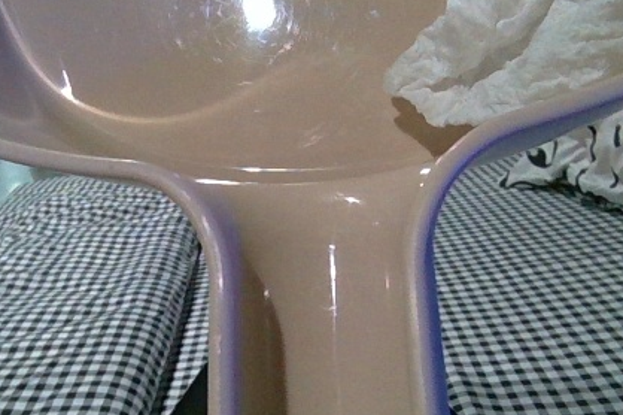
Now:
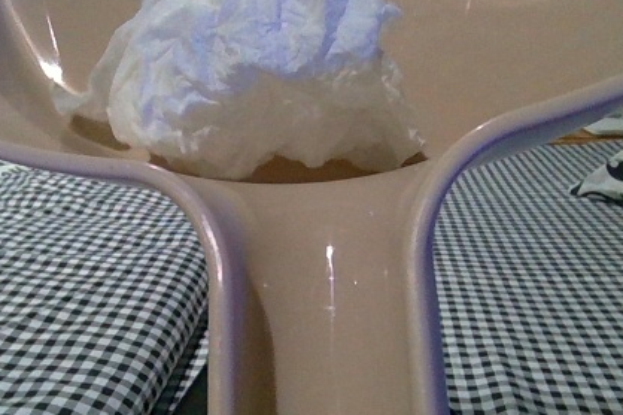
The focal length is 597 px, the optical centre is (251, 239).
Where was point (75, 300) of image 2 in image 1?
[30, 387]
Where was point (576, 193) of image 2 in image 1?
[504, 185]
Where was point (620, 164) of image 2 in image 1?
[539, 153]
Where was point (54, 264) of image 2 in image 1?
[4, 351]
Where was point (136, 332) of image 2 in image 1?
[96, 410]
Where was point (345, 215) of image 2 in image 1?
moved
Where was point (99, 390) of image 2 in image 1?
out of view
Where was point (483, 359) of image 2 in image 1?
hidden
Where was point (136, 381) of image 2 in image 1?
out of view
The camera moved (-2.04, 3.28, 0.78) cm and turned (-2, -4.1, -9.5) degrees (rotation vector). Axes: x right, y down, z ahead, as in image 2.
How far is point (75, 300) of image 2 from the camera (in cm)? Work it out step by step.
Same point in image 1: (30, 387)
Lens distortion: small
Without the rotation = (30, 387) rotated by (2, 4.1, 9.5) degrees = (60, 328)
Disparity in y = 328 - 300 = 28 px
Pixels from centre = 328 - 239 = 89 px
Depth = (focal length * move down - pixels from centre * move ahead) / disparity = (597 * 3.28 - 89 * 0.78) / 28 = (1958.16 - 69.42) / 28 = 1888.74 / 28 = 67.5 cm
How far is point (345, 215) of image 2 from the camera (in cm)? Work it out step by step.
Same point in image 1: it moved, so can't triangulate
Depth: about 9.3 cm
